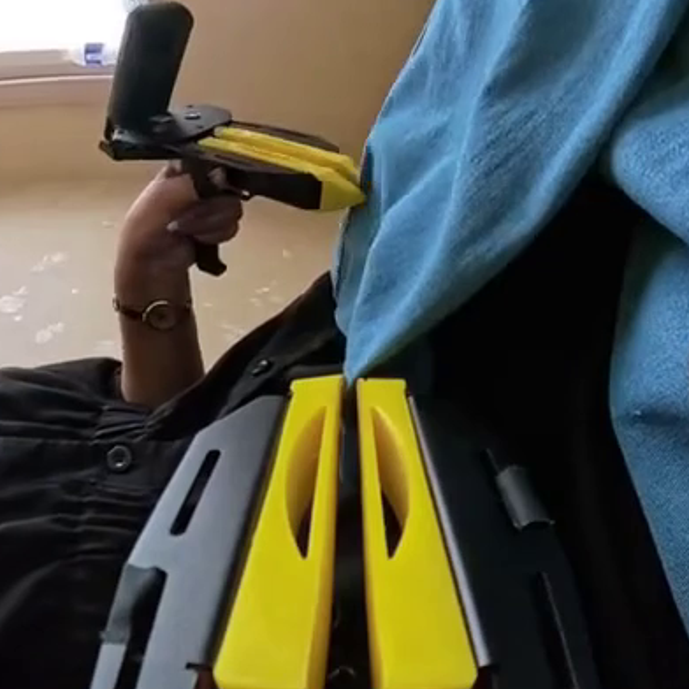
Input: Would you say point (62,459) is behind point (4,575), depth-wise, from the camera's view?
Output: Yes.
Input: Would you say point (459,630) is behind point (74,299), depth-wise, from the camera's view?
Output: No.
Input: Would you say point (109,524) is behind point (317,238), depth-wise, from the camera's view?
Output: No.
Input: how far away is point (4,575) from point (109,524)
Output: Approximately 2.2 inches.
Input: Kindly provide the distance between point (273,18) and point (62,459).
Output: Approximately 58.9 inches.
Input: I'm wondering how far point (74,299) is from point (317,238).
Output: Approximately 26.5 inches.
